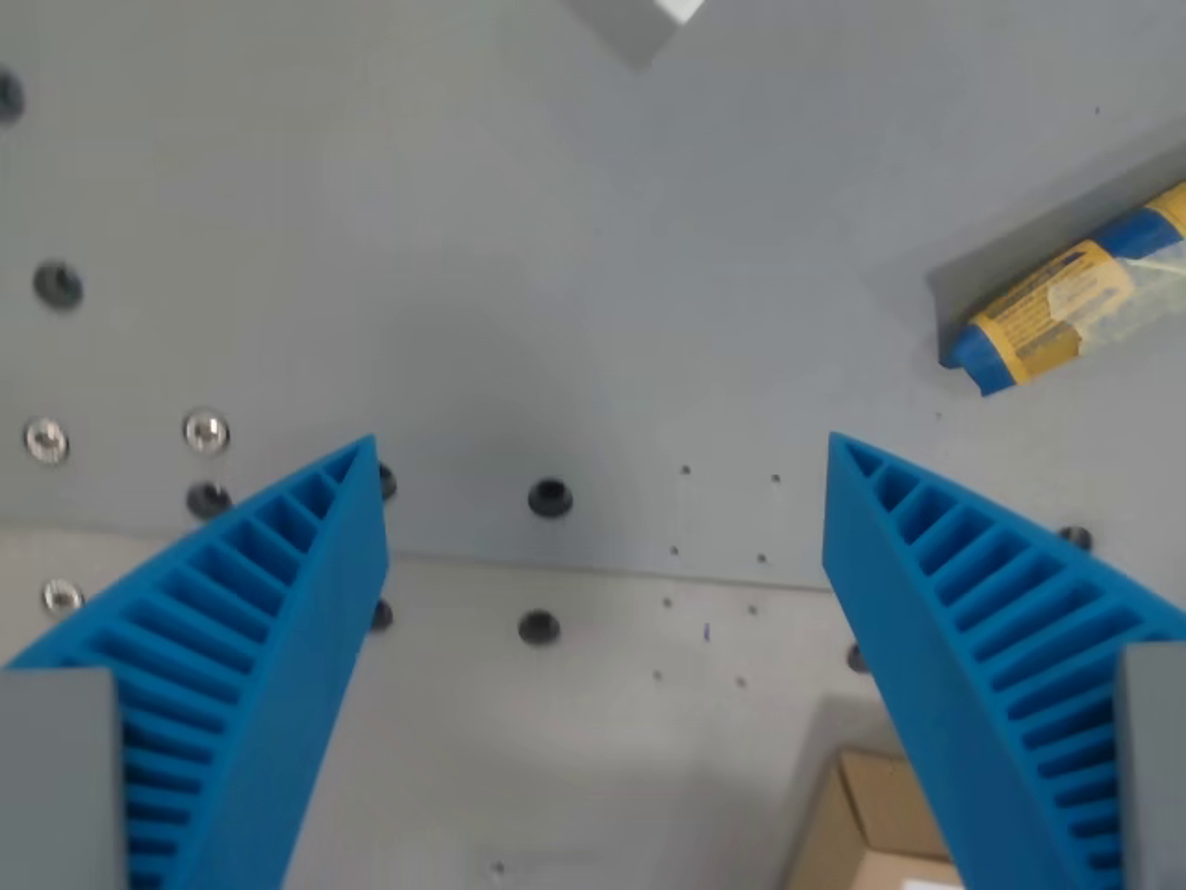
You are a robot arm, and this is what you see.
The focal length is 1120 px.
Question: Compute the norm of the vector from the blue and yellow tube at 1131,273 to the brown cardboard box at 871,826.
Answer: 232 millimetres

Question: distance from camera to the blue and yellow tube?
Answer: 380 millimetres

